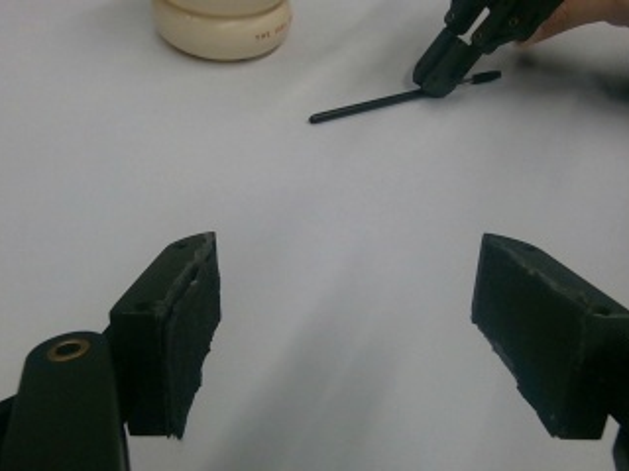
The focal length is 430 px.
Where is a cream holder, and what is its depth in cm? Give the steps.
Position in the image: (223, 30)
Opposite edges: (158, 30), (285, 30)
Size in the image = 285 - 158 = 127 px
Real size ≈ 8.9 cm
Distance = focal length × real size / size in the image = 430 × 8.9 / 127 = 30.1 cm
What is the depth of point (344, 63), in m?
0.32
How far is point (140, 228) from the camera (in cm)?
21.4
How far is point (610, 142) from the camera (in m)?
0.30
